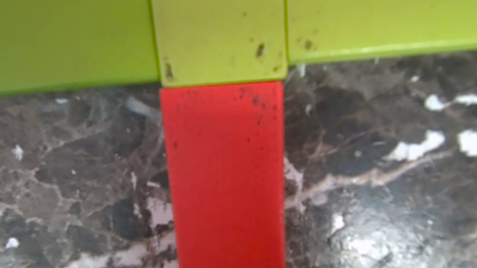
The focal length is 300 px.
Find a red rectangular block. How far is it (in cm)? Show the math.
Location: (224, 136)
Endpoints: (173, 205), (283, 199)
Apparent size = sqrt((283 - 173)**2 + (205 - 199)**2) = 110 px
Real size ~ 2.8 cm
Depth = focal length * real size / apparent size = 300 * 2.8 / 110 = 7.6 cm
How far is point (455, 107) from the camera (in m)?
0.08
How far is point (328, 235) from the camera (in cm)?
9.2
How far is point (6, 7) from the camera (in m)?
0.07
